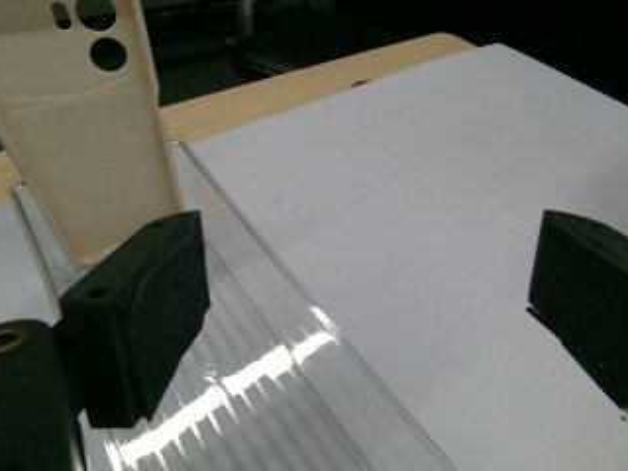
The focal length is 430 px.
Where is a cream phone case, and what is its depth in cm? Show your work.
Position in the image: (73, 118)
Opposite edges: (0, 139), (152, 57)
Span in pixels = sqrt((152 - 0)^2 + (139 - 57)^2) = 173 px
Real span: about 8.5 cm
Distance from the camera = focal length * real span / span in pixels = 430 * 8.5 / 173 = 21.1 cm
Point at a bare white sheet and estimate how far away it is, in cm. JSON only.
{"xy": [438, 197], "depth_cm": 38.1}
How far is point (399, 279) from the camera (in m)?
0.314
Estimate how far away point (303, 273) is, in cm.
30.7
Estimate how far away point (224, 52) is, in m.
1.808
